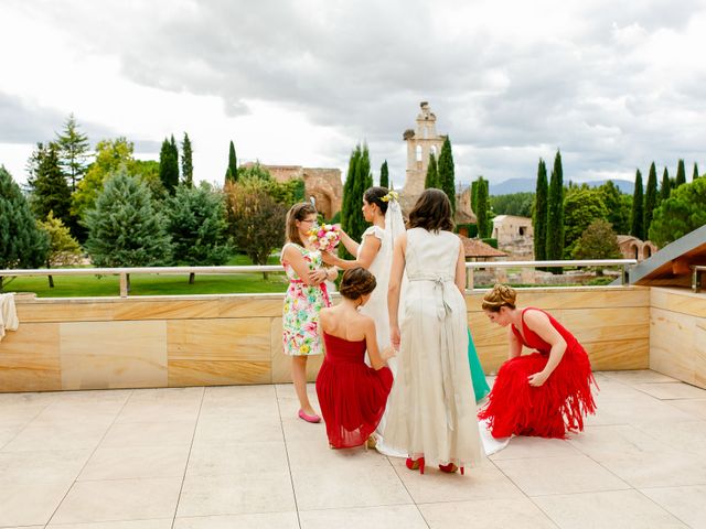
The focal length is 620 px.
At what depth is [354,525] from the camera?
10.4 feet

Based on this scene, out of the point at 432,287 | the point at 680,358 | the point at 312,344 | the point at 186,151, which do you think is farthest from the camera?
the point at 186,151

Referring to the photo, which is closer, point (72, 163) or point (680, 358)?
point (680, 358)

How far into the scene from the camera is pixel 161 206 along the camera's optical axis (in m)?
30.6

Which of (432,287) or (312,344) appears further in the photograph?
(312,344)

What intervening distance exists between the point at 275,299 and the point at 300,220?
1.59 metres

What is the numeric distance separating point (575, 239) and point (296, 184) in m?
25.3

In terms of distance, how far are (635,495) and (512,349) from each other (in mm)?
1489

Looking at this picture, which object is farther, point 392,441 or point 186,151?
point 186,151

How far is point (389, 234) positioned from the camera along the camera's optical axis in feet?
14.9

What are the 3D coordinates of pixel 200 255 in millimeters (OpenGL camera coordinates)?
(-6983, 429, -28562)

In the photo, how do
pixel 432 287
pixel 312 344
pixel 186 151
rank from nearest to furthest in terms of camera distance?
pixel 432 287, pixel 312 344, pixel 186 151

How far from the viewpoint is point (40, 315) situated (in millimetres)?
5934

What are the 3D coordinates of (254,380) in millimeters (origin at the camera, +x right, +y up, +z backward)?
(-980, -1155, -6203)

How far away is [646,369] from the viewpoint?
22.3 feet

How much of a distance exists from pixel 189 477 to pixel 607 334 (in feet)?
15.7

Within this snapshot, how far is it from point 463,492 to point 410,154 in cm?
6698

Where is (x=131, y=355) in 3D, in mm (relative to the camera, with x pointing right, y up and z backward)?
(-2139, -880, -6043)

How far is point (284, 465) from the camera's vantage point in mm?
4023

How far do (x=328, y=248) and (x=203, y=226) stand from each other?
970 inches

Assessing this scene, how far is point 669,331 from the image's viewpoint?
6480mm

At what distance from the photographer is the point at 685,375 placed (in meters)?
6.21

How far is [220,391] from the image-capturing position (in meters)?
5.95
